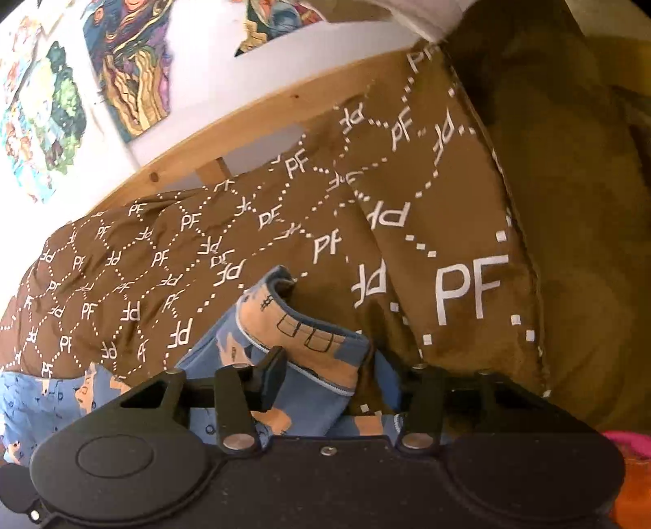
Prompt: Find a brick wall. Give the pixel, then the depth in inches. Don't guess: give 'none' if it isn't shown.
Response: none

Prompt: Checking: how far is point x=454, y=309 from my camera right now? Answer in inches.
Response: 4.2 inches

